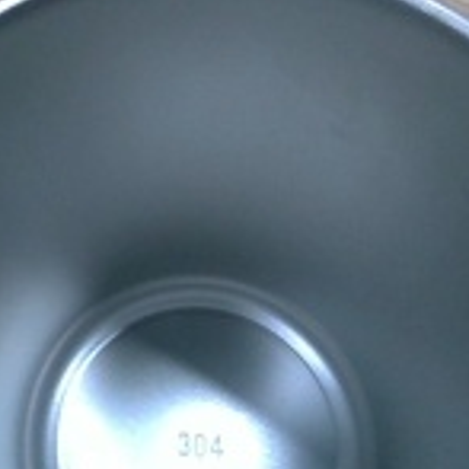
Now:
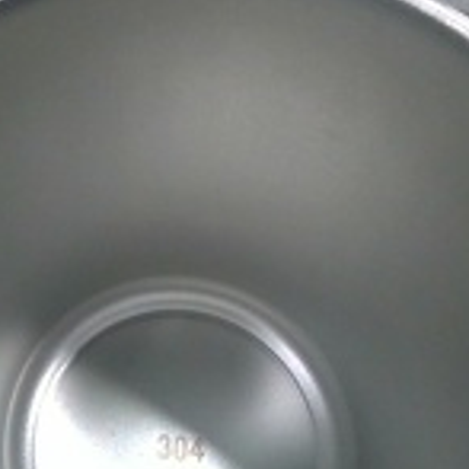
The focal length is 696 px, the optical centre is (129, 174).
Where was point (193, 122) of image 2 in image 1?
moved
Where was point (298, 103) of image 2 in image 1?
moved
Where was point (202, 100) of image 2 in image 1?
moved
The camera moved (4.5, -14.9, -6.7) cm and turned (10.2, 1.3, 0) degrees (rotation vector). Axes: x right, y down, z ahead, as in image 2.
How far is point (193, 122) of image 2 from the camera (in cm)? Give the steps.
In image 1: it moved, so can't triangulate
Depth by eye ≈ 9.9 cm
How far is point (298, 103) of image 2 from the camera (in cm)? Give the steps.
In image 1: it moved, so can't triangulate
Depth by eye ≈ 9.5 cm
